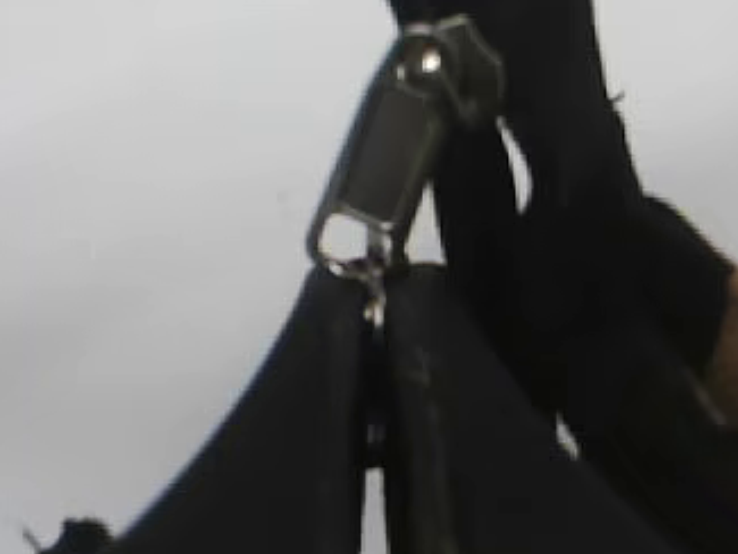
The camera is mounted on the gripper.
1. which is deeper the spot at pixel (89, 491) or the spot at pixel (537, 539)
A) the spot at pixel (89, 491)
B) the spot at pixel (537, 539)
A) the spot at pixel (89, 491)
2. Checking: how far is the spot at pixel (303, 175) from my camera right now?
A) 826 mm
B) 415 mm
B) 415 mm
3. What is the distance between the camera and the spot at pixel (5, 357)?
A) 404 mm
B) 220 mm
A) 404 mm
